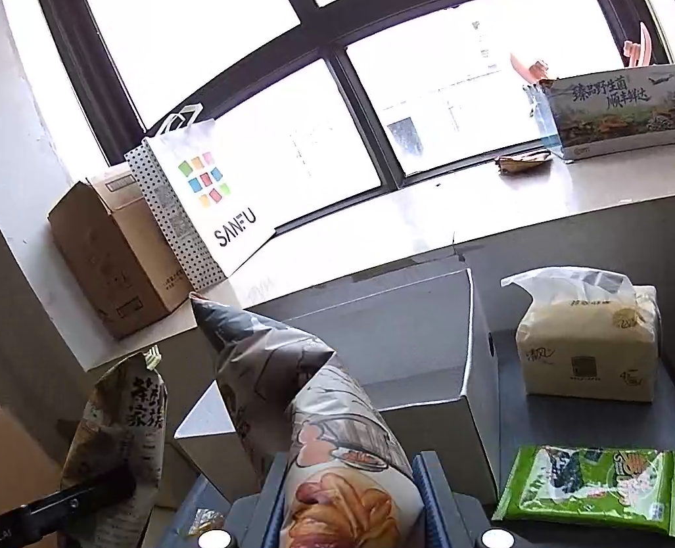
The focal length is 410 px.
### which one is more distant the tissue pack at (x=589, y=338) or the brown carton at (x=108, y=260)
the brown carton

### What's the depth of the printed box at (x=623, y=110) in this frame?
about 0.559 metres

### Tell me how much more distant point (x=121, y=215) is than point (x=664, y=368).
about 0.534 metres

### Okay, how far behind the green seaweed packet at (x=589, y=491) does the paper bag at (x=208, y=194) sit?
about 0.758 metres

